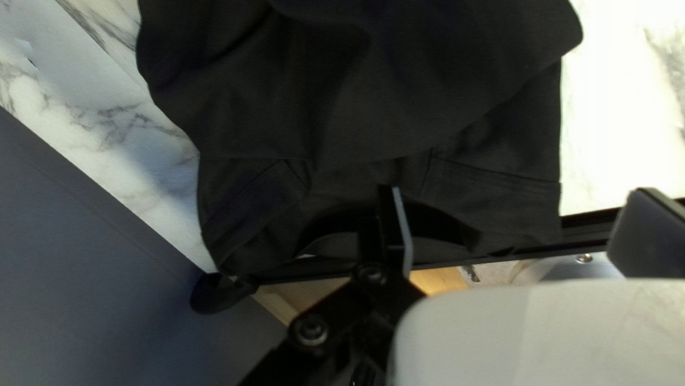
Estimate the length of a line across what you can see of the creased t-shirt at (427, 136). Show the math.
Real size: about 19.6 cm
Endpoints: (189, 136), (558, 136)
Size in the image = 558 - 189 = 369 px
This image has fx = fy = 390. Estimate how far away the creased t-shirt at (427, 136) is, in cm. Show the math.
Distance from the camera = focal length * real size / size in the image = 390 * 19.6 / 369 = 20.7 cm
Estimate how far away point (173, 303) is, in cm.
44.9
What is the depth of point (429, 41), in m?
0.150
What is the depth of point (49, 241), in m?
0.362
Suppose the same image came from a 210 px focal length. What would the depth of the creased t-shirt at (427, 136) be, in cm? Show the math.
Distance from the camera = focal length * real size / size in the image = 210 * 19.6 / 369 = 11.2 cm
